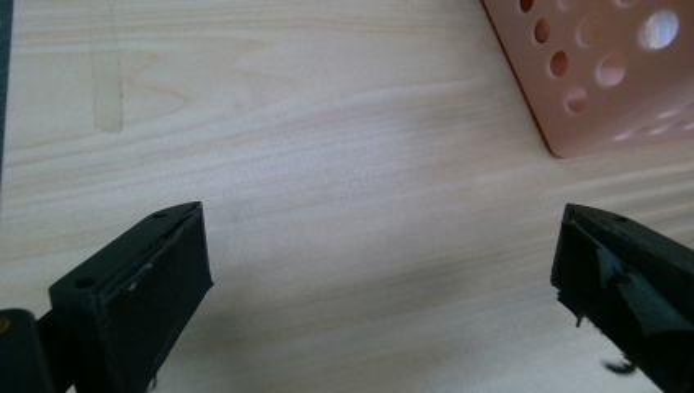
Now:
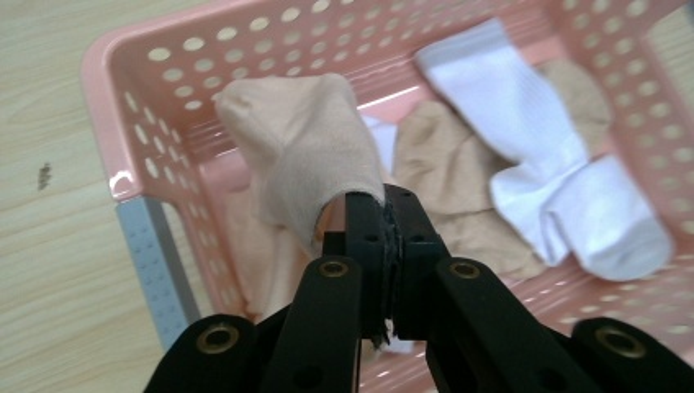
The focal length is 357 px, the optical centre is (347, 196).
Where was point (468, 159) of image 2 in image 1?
out of view
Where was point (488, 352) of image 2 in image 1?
on the gripper
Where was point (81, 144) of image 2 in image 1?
out of view
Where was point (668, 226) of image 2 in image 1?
out of view
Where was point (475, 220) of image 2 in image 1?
out of view
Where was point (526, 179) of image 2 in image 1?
out of view
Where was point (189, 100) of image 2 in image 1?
out of view
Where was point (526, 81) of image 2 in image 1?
out of view
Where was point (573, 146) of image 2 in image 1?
out of view
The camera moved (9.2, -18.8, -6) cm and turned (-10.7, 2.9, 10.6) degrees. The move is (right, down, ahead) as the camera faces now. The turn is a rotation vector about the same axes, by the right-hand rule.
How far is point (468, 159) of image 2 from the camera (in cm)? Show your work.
Same point in image 1: out of view, so can't triangulate
Depth by eye ≈ 21.1 cm
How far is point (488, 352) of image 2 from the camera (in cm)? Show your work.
Same point in image 1: it moves with the camera, so can't triangulate
Depth by eye ≈ 5.3 cm
